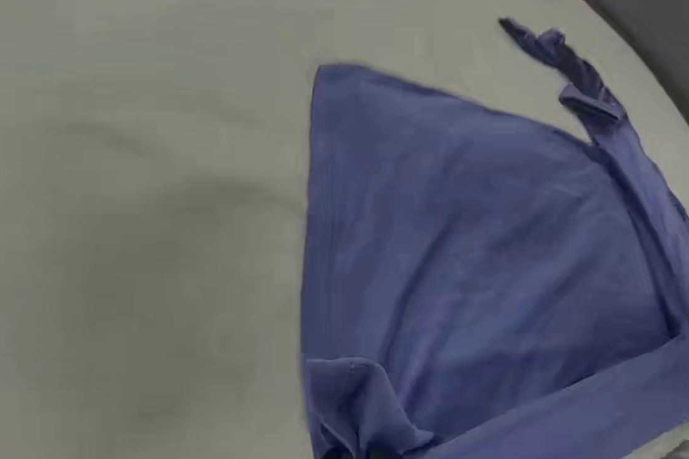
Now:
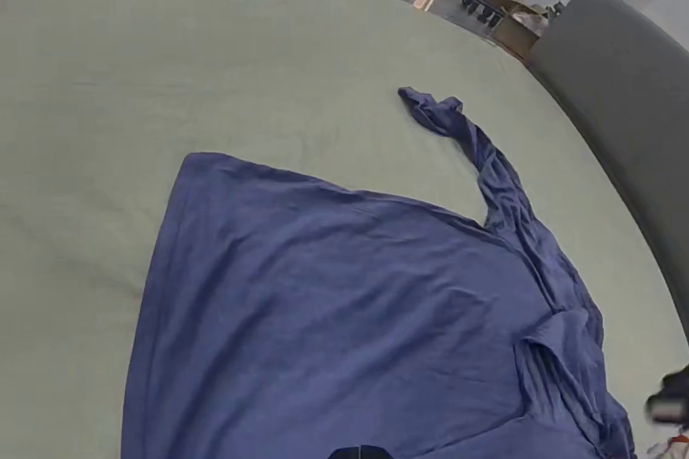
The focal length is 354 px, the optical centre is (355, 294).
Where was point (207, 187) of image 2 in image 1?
[350, 96]
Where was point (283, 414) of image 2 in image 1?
[483, 339]
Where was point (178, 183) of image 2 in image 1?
[316, 94]
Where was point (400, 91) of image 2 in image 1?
[501, 21]
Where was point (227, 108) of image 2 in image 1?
[344, 27]
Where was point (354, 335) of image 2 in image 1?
[532, 253]
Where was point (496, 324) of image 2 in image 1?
[636, 249]
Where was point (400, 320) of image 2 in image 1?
[566, 241]
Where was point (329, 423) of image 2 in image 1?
[526, 347]
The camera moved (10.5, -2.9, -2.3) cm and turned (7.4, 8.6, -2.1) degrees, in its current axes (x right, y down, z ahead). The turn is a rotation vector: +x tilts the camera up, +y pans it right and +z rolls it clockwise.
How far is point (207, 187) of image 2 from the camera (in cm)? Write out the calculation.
Same point in image 1: (350, 96)
Lens distortion: too large to triangulate
Depth: about 32.0 cm
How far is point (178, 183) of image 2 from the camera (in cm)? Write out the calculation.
Same point in image 1: (316, 94)
Lens distortion: too large to triangulate
Depth: about 30.9 cm
